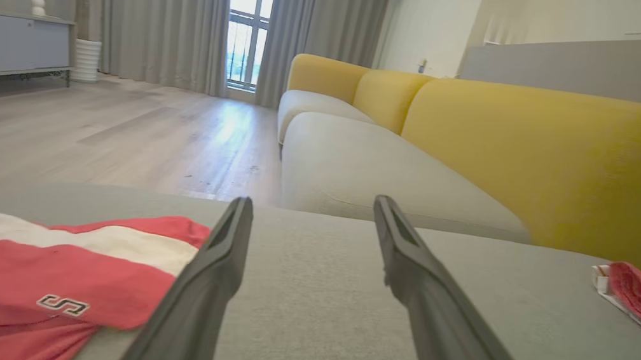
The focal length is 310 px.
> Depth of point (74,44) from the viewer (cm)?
233.6 centimeters from the camera.
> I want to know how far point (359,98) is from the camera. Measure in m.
Estimated at 2.643 meters.
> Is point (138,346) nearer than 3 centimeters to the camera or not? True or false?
False.
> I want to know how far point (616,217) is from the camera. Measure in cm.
That's 68.7 centimeters.
